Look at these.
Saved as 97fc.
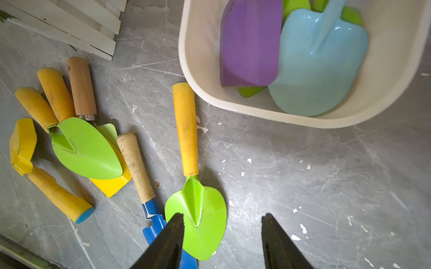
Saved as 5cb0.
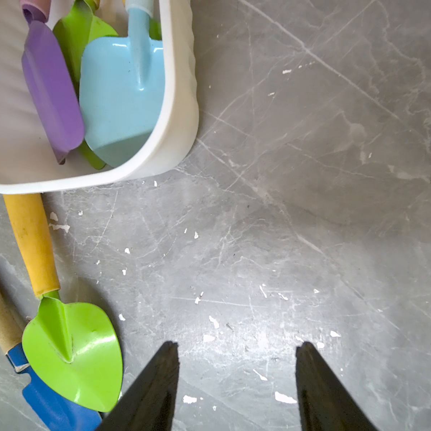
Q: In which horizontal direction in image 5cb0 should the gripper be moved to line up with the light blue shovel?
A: Left
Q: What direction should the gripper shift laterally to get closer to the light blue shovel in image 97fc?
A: Right
